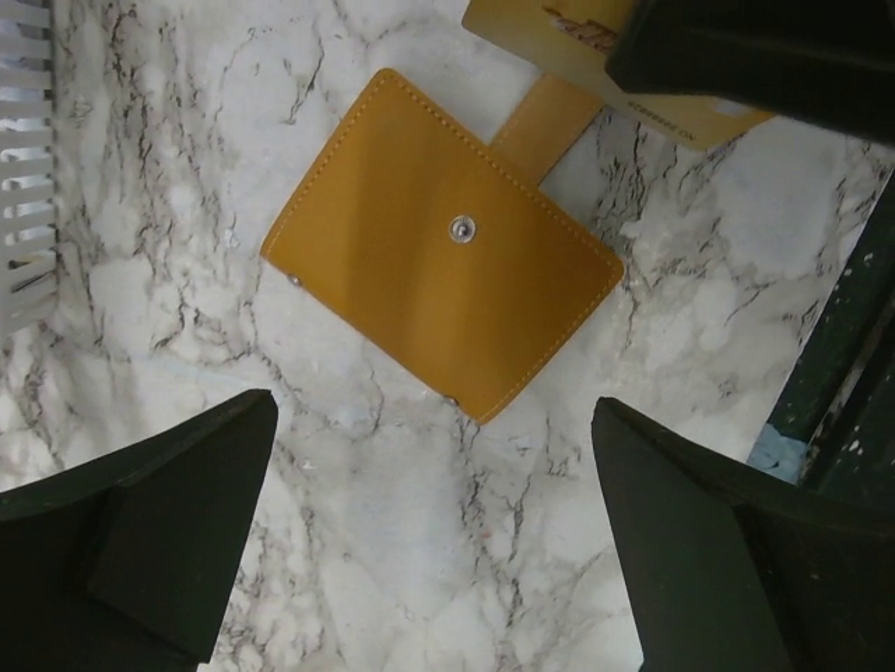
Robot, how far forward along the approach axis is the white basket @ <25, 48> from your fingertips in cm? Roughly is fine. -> 11
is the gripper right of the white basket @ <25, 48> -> Yep.
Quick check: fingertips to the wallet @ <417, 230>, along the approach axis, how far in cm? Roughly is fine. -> 7
